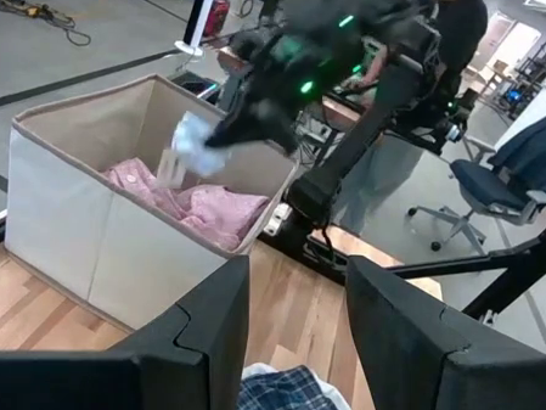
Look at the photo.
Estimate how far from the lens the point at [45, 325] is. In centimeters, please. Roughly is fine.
about 48 cm
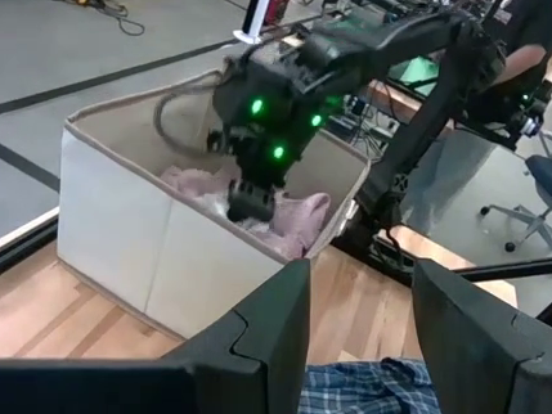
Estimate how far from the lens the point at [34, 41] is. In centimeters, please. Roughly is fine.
about 284 cm
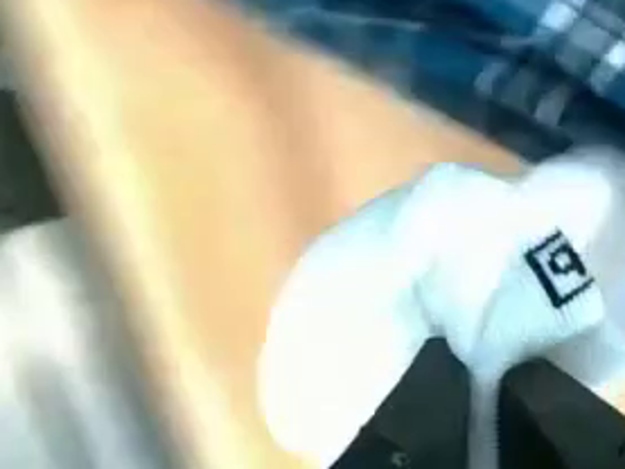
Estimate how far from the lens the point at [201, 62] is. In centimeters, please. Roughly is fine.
about 22 cm
